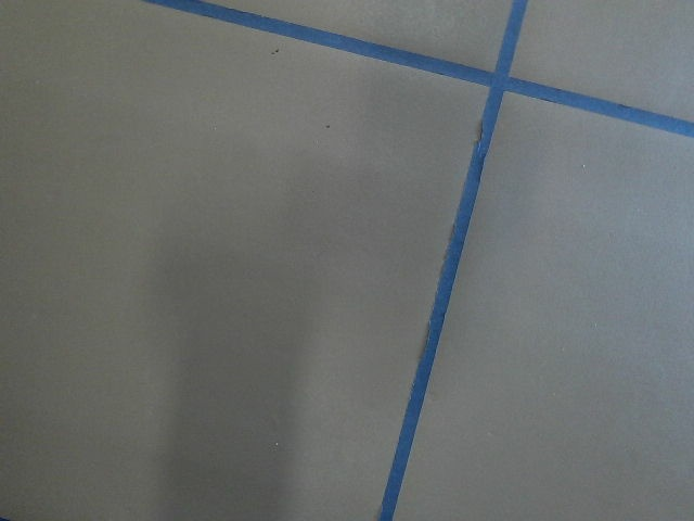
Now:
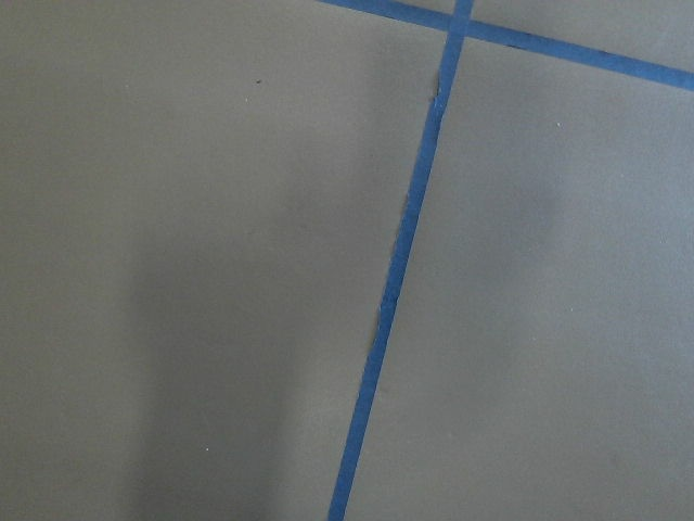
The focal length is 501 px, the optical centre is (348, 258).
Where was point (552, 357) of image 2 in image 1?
[578, 366]
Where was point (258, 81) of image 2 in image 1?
[328, 126]
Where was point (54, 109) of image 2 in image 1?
[152, 147]
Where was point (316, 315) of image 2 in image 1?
[374, 327]
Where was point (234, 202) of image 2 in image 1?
[305, 229]
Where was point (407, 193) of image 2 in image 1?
[454, 223]
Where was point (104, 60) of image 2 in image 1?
[196, 106]
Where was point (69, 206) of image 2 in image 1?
[162, 230]
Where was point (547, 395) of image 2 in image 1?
[574, 399]
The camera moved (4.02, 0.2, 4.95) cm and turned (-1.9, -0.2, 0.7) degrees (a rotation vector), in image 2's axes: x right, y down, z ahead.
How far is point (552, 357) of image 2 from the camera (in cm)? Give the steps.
Same point in image 1: (578, 366)
Lens distortion: small
With the camera's turn undone = (578, 366) rotated by (1.9, 0.2, -0.7) degrees = (580, 346)
Parallax in x = 580 - 552 = 28 px
Pixels from centre = 580 - 348 = 232 px
Depth = (focal length * move right - pixels from centre * move ahead) / parallax = (501 * 4.02 - 232 * 4.95) / 28 = (2014.02 - 1148.4) / 28 = 865.62 / 28 = 30.9 cm
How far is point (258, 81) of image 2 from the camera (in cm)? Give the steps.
Same point in image 1: (328, 126)
Lens distortion: small
With the camera's turn undone = (328, 126) rotated by (1.9, 0.2, -0.7) degrees = (328, 108)
Parallax in x = 328 - 258 = 70 px
Pixels from centre = 328 - 348 = -20 px
Depth = (focal length * move right - pixels from centre * move ahead) / parallax = (501 * 4.02 - (-20) * 4.95) / 70 = (2014.02 - (-99)) / 70 = 2113.02 / 70 = 30.2 cm
